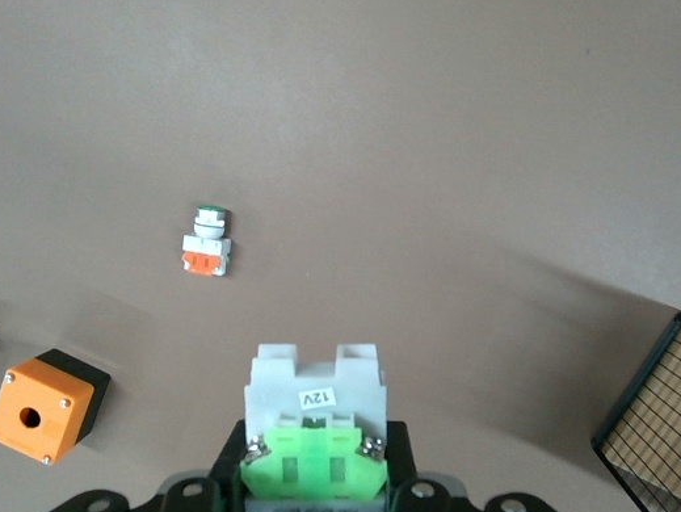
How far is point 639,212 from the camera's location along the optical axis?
458 millimetres

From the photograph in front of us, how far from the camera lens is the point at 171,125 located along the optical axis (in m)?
0.491

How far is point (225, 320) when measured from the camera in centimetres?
51.4

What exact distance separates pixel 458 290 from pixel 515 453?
178 millimetres

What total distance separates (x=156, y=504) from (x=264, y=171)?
39.8 cm

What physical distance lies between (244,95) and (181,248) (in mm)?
160

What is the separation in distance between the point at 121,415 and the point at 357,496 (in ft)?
1.601

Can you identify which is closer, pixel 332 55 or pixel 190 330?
pixel 332 55

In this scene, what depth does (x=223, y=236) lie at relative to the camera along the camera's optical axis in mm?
501

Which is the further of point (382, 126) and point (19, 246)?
point (19, 246)

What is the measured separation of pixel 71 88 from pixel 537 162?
0.445 m

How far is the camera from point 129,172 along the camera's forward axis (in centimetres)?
50.2

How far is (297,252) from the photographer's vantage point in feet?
1.628

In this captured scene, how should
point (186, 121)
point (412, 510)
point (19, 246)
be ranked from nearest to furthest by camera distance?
point (412, 510)
point (186, 121)
point (19, 246)

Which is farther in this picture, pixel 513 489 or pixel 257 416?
pixel 513 489

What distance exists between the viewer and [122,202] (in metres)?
0.507

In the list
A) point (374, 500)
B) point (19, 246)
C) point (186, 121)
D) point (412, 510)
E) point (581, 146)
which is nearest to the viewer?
point (412, 510)

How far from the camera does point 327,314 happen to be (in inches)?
19.74

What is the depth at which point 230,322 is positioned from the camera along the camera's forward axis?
20.21 inches

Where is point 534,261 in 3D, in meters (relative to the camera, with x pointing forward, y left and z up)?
(0.474, -0.183, -0.006)

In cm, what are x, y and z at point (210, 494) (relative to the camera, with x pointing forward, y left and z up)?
(11.4, 3.0, -5.4)

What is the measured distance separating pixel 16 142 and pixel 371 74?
35.6 cm

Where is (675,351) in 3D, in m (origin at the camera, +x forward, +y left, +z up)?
(0.453, -0.307, -0.087)
